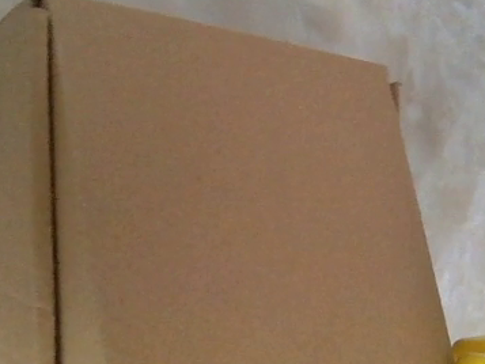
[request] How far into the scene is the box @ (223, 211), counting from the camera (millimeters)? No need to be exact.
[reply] about 150 millimetres
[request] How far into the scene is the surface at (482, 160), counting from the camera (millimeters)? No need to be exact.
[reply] about 389 millimetres
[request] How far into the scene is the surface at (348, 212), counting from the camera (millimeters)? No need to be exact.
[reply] about 184 millimetres
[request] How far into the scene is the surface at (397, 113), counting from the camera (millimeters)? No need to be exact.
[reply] about 214 millimetres
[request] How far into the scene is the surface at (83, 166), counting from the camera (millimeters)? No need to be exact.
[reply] about 126 millimetres
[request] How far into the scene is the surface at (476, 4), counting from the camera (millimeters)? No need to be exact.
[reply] about 383 millimetres
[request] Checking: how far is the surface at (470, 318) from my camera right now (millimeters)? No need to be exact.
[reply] about 378 millimetres
